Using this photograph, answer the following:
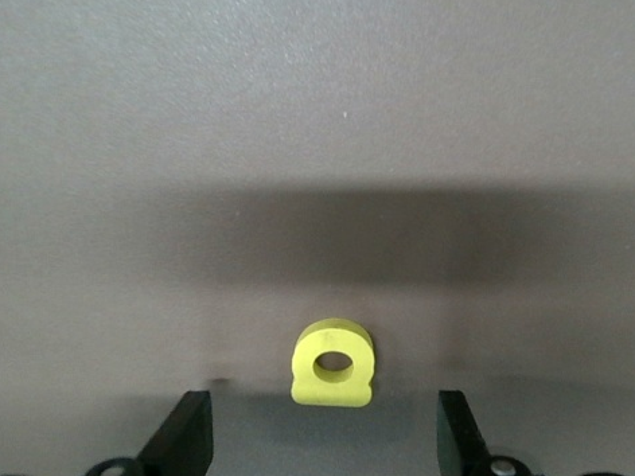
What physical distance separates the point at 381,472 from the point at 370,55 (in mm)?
131

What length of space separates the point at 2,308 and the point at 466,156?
0.146 m

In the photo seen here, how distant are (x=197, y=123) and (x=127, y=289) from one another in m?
0.055

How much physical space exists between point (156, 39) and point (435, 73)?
78 mm

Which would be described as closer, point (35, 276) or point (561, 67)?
point (561, 67)

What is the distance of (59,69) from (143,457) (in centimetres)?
10.5

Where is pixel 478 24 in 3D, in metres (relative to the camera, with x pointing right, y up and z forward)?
(0.045, 0.059, 0.139)

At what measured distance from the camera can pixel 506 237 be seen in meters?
0.153

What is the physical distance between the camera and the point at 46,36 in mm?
145

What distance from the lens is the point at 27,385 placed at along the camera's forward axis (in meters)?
0.170

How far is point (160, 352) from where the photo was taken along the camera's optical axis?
0.166m

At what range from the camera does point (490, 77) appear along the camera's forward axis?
142 millimetres

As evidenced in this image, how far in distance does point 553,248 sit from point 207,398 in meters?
0.113

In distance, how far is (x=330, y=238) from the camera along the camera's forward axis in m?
0.155

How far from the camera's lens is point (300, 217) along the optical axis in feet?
0.505

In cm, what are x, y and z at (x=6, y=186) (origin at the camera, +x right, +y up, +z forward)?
(-8.9, 1.5, 15.5)

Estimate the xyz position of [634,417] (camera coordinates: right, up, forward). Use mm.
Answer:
(104, -59, 165)

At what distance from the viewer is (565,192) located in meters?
0.149

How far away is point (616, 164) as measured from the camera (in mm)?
146

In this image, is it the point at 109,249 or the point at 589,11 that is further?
the point at 109,249

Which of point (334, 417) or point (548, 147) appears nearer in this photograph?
point (548, 147)
